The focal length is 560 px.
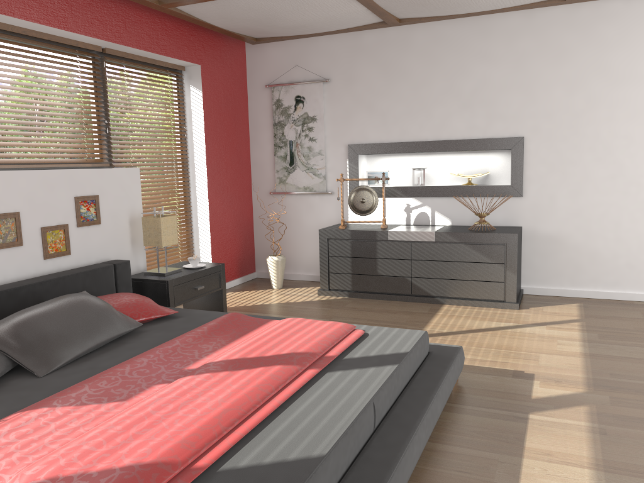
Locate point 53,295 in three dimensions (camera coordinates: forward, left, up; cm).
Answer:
(328, 158, -32)

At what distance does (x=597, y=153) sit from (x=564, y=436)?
2931 millimetres

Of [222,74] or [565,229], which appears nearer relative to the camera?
[565,229]

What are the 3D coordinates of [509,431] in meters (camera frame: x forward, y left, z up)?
(2.45, -0.82, -0.83)

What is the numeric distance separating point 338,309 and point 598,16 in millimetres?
3127

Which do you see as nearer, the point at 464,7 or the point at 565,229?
the point at 464,7

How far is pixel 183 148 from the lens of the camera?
5.12 meters

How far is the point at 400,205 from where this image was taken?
5.28 metres

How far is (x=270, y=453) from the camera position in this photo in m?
1.71

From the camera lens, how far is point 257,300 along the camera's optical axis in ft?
16.3

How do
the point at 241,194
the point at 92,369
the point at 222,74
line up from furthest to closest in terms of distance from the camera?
the point at 241,194 > the point at 222,74 > the point at 92,369

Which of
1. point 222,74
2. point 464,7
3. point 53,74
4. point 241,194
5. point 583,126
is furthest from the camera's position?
point 241,194

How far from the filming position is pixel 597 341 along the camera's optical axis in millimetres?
3600

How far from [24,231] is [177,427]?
211 cm

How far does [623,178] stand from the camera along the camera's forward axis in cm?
451

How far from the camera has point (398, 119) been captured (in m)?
5.17

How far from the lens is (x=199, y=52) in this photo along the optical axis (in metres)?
4.98

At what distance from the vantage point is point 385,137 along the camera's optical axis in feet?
17.2

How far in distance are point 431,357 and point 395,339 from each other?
0.24m

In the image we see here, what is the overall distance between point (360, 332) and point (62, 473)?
1.60m

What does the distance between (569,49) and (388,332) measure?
3.10m

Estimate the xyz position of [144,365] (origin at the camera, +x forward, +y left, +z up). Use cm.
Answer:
(241, 77, -53)

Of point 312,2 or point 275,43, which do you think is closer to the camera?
point 312,2
